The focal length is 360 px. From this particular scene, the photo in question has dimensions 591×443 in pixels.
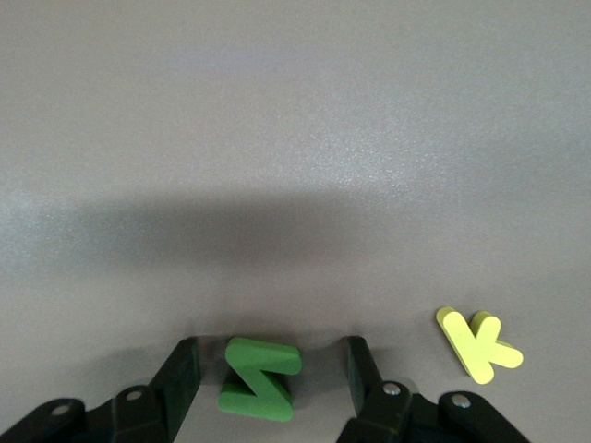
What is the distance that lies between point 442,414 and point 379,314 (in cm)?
5.0

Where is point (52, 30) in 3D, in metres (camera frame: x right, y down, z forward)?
(-0.098, -0.077, 0.141)

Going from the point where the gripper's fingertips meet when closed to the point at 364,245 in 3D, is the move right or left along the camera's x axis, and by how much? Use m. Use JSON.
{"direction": "right", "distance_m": 0.038}

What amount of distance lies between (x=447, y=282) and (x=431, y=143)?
58mm

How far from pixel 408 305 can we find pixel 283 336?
54 mm

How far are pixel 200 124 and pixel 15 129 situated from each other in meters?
0.076

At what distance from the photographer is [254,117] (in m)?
0.144

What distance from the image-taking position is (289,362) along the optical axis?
0.469ft

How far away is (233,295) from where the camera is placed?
148 millimetres

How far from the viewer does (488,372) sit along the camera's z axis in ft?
0.470

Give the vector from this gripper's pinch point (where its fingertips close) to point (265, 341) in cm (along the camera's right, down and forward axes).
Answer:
(-0.2, -1.0, -1.5)

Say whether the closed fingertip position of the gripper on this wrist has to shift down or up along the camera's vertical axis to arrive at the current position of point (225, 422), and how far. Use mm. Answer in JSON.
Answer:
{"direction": "down", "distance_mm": 25}

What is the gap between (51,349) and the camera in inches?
5.87

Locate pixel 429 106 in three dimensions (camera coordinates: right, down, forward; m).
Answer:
(0.053, -0.047, 0.143)

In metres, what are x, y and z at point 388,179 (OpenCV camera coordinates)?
(0.037, -0.018, 0.145)

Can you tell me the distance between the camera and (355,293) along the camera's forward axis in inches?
5.83

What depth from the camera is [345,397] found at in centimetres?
15.1

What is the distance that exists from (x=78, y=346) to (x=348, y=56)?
0.537ft

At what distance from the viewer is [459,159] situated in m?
0.145

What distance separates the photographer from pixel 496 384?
0.151m

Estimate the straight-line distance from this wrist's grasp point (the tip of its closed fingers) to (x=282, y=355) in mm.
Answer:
22

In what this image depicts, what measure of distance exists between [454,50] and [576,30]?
0.160 ft
